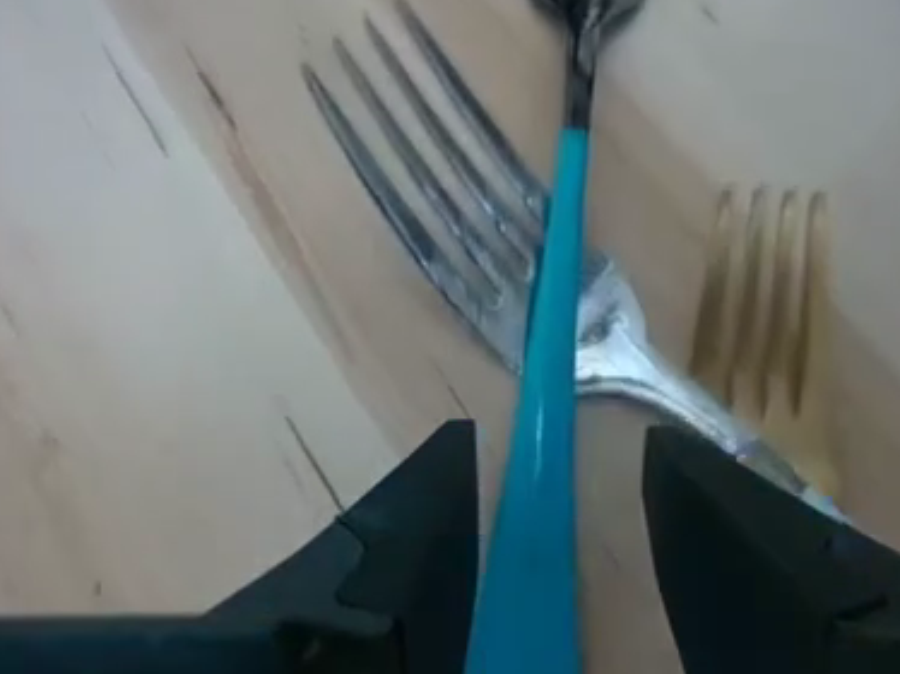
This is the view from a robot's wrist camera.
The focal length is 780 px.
**Question:** Compared to the silver fork near (436, 193), is the gold fork near (766, 294) more to the left or to the right in this photo?
**Answer:** right

**Question:** The teal-handled fork near (557, 241): which way does the gold fork near (766, 294) have to move to get there, right or left?
**Answer:** left

